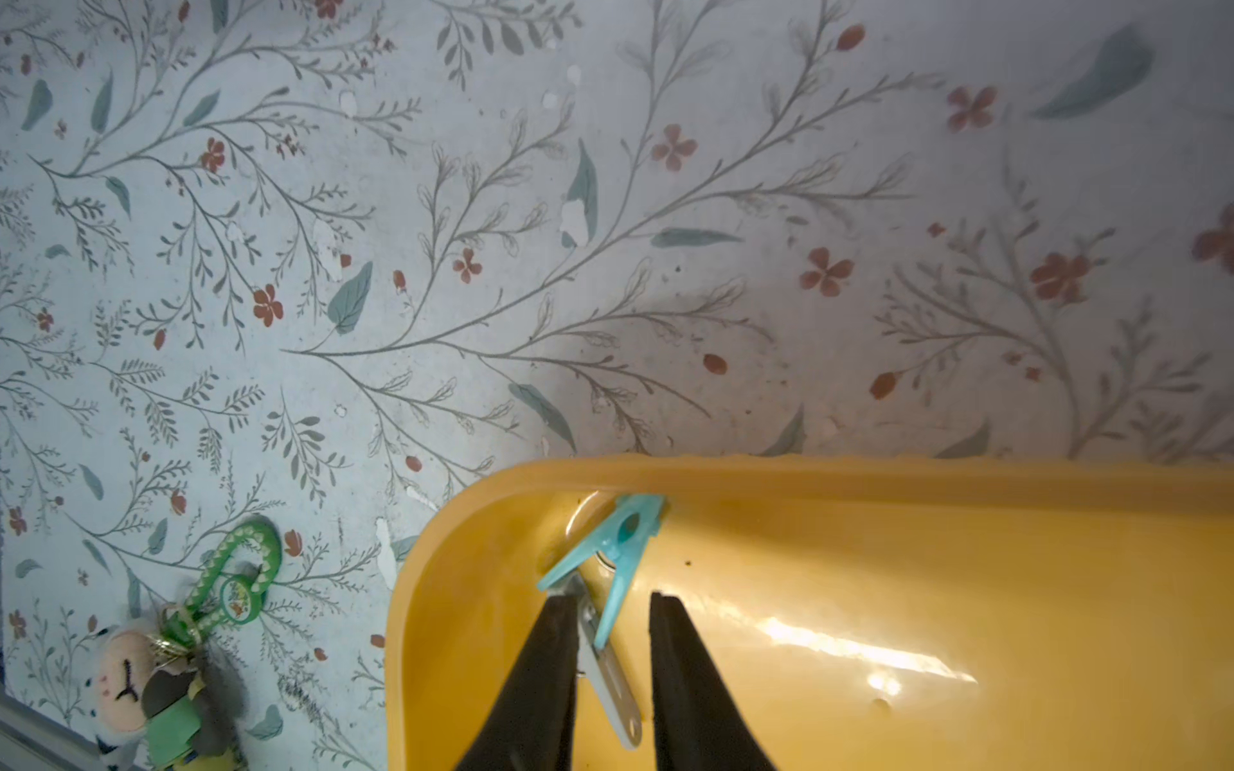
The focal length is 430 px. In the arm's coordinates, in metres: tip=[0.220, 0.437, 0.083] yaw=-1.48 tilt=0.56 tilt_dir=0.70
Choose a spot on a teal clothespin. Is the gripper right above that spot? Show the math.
Teal clothespin: pixel (617, 540)
Going straight down, the gripper lands at: (669, 535)
Error right in the picture ≈ -0.015 m
Error up in the picture ≈ 0.000 m
Picture right, in the arm's axes = (cos(yaw), sin(yaw)) = (cos(-1.48), sin(-1.48)) = (0.091, -0.996)
Picture up, in the arm's axes = (-sin(yaw), cos(yaw)) = (0.996, 0.091)
Move = error right × picture right + error up × picture up = -0.015 × (0.091, -0.996) + 0.000 × (0.996, 0.091) = (-0.001, 0.015) m
Target = tip + move = (0.220, 0.437) + (-0.001, 0.015) = (0.219, 0.452) m
Distance to move = √((-0.001)² + 0.015²) = 0.015 m
Lined up (within 0.02 m)? 0.015 < 0.02, so yes
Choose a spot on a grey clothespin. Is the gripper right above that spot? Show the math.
Grey clothespin: pixel (610, 689)
Going straight down, the gripper lands at: (669, 535)
Error right in the picture ≈ -0.017 m
Error up in the picture ≈ -0.048 m
Picture right, in the arm's axes = (cos(yaw), sin(yaw)) = (cos(-1.48), sin(-1.48)) = (0.091, -0.996)
Picture up, in the arm's axes = (-sin(yaw), cos(yaw)) = (0.996, 0.091)
Move = error right × picture right + error up × picture up = -0.017 × (0.091, -0.996) + (-0.048) × (0.996, 0.091) = (-0.049, 0.013) m
Target = tip + move = (0.220, 0.437) + (-0.049, 0.013) = (0.171, 0.450) m
Distance to move = √((-0.049)² + 0.013²) = 0.051 m
Lined up (within 0.02 m)? 0.051 ≥ 0.02, so no
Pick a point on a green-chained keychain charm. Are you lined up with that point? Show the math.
Green-chained keychain charm: pixel (234, 588)
Going straight down, the gripper lands at: (669, 535)
Error right in the picture ≈ -0.208 m
Error up in the picture ≈ -0.046 m
Picture right, in the arm's axes = (cos(yaw), sin(yaw)) = (cos(-1.48), sin(-1.48)) = (0.091, -0.996)
Picture up, in the arm's axes = (-sin(yaw), cos(yaw)) = (0.996, 0.091)
Move = error right × picture right + error up × picture up = -0.208 × (0.091, -0.996) + (-0.046) × (0.996, 0.091) = (-0.065, 0.203) m
Target = tip + move = (0.220, 0.437) + (-0.065, 0.203) = (0.155, 0.640) m
Distance to move = √((-0.065)² + 0.203²) = 0.213 m
Lined up (within 0.02 m)? 0.213 ≥ 0.02, so no
